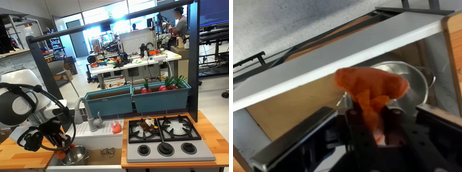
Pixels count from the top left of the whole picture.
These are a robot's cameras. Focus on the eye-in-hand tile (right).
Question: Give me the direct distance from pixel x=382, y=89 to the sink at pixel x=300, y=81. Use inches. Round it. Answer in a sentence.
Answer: The distance separating pixel x=382, y=89 and the sink at pixel x=300, y=81 is roughly 5 in.

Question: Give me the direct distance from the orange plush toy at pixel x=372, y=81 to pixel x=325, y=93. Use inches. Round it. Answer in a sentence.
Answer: The distance separating the orange plush toy at pixel x=372, y=81 and pixel x=325, y=93 is roughly 7 in.

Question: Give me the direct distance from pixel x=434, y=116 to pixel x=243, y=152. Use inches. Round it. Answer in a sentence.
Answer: The distance separating pixel x=434, y=116 and pixel x=243, y=152 is roughly 12 in.

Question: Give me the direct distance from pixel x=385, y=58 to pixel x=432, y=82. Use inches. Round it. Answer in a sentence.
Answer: The distance separating pixel x=385, y=58 and pixel x=432, y=82 is roughly 3 in.

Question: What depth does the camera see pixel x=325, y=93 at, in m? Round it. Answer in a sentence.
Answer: The range from the camera to pixel x=325, y=93 is 0.32 m.

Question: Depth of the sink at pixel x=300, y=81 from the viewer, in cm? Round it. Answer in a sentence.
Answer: Relative to the camera, the sink at pixel x=300, y=81 sits at a depth of 24 cm.

